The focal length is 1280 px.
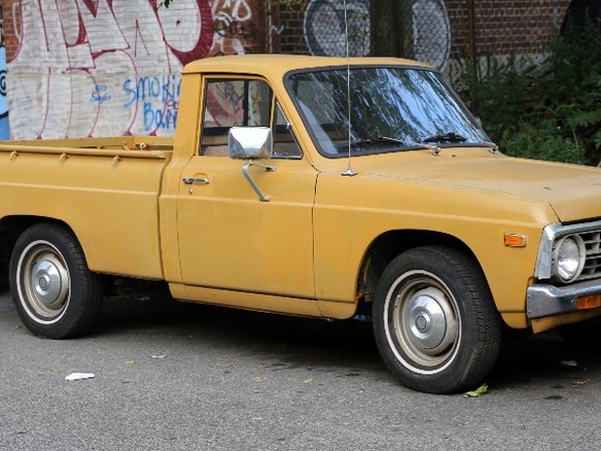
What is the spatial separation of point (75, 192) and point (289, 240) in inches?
77.9

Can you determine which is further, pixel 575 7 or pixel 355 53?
pixel 575 7

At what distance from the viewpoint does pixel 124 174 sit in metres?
8.64

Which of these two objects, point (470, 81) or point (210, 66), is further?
point (470, 81)

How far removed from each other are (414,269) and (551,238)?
3.05ft

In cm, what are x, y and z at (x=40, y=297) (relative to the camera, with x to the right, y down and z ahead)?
(-187, 52, 930)

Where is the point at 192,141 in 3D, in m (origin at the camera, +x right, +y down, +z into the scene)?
(-0.70, -0.55, 8.39)

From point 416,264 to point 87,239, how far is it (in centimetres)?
274

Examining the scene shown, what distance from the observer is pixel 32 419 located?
22.5ft

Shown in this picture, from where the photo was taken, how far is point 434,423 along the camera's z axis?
257 inches

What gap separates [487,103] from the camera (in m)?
12.8

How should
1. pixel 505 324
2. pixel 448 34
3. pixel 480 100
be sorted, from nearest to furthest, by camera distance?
1. pixel 505 324
2. pixel 480 100
3. pixel 448 34

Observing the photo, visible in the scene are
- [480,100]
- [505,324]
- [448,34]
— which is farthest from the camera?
[448,34]

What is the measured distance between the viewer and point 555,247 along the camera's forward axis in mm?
6611

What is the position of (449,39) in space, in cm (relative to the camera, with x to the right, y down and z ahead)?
(184, -230, 1584)

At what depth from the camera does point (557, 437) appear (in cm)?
621

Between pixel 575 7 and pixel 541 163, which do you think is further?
pixel 575 7

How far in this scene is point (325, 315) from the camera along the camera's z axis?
7.69 metres

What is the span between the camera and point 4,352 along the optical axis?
8.79 m

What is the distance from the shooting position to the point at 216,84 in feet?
27.7

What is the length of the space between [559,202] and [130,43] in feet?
31.1

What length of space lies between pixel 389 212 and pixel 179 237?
165 centimetres

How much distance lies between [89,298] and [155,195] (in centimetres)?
109
